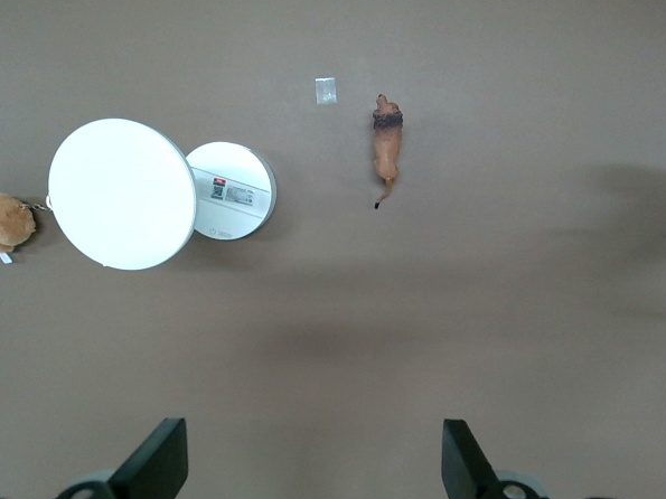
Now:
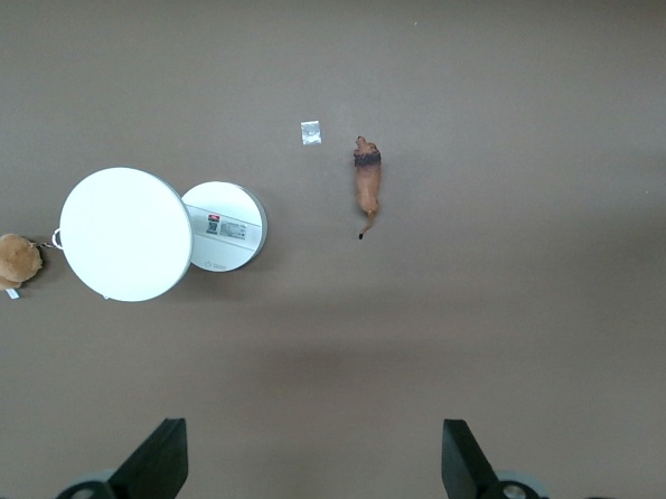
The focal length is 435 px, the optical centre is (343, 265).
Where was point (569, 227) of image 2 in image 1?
[600, 202]
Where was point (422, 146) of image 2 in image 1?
[447, 108]
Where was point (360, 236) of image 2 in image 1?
[376, 205]
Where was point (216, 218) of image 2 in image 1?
[222, 182]
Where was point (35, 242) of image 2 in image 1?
[27, 203]
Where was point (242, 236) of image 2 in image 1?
[249, 202]
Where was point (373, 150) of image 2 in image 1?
[395, 110]
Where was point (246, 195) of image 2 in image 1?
[255, 157]
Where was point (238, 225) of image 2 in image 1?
[246, 190]
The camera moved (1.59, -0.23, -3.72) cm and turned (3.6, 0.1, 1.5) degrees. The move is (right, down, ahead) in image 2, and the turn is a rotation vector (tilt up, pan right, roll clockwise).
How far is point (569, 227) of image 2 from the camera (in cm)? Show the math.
Match in image 1: (600, 202)
Lens distortion: small
Without the rotation = (600, 202) rotated by (-3.6, -0.1, -1.5) degrees = (596, 223)
Parallax in x = 596 - 569 = 27 px
Pixels from centre = 596 - 343 = 253 px
Depth = (focal length * move right - pixels from centre * move ahead) / parallax = (435 * 1.59 - 253 * (-3.72)) / 27 = (691.65 - (-941.16)) / 27 = 1632.81 / 27 = 60.5 cm
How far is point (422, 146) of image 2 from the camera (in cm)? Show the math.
Match in image 1: (447, 108)
Lens distortion: small
Without the rotation = (447, 108) rotated by (-3.6, -0.1, -1.5) degrees = (440, 136)
Parallax in x = 440 - 422 = 18 px
Pixels from centre = 440 - 343 = 97 px
Depth = (focal length * move right - pixels from centre * move ahead) / parallax = (435 * 1.59 - 97 * (-3.72)) / 18 = (691.65 - (-360.84)) / 18 = 1052.49 / 18 = 58.5 cm
